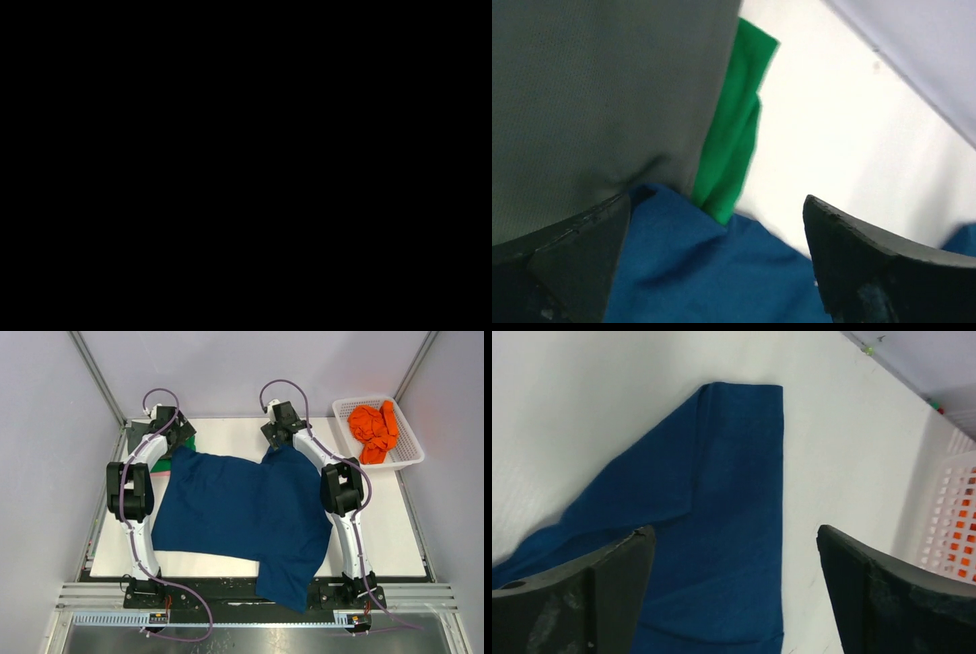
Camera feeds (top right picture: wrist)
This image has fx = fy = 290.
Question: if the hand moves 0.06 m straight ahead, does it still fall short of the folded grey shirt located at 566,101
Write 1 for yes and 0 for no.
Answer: 0

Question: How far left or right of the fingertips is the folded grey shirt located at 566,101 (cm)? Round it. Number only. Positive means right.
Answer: -7

